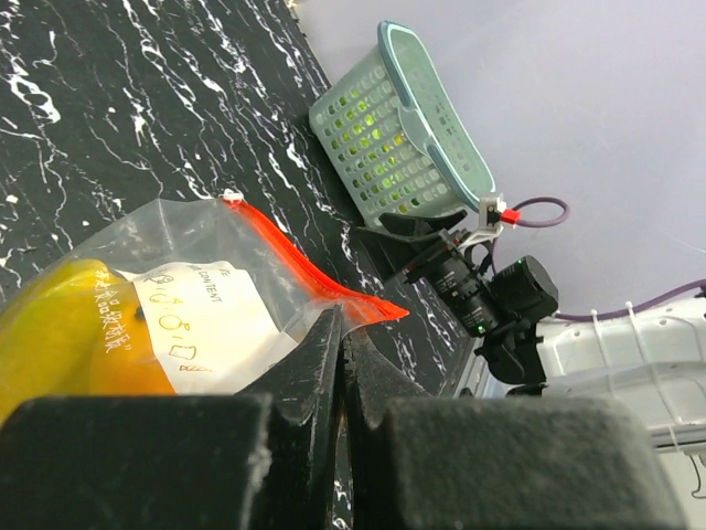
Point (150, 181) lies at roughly 16 in from the camera.
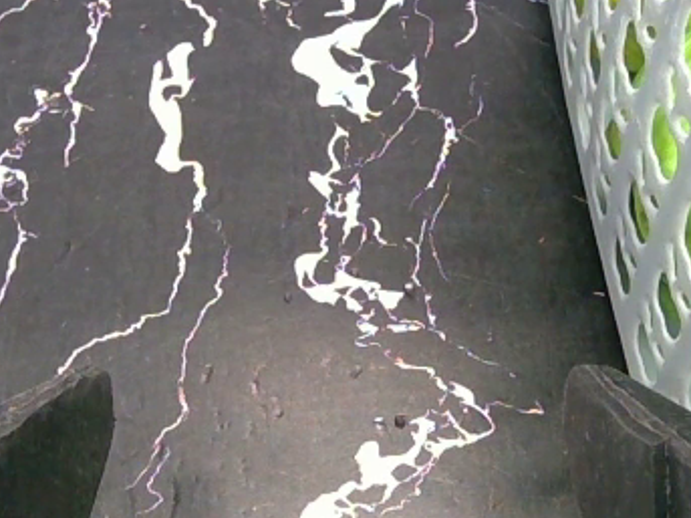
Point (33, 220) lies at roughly 9 in from the camera.
